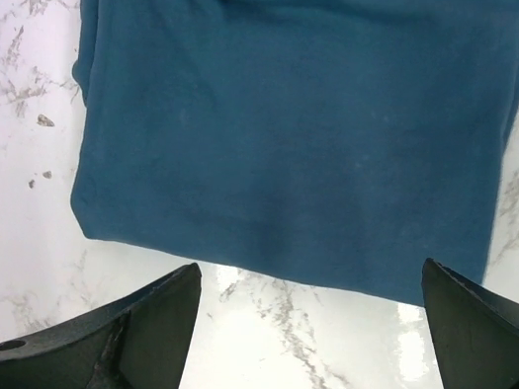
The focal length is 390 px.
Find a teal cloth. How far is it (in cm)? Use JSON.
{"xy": [299, 134], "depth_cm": 22.2}
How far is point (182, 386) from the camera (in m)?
0.265
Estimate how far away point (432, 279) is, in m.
0.139
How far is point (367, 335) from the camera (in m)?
0.262
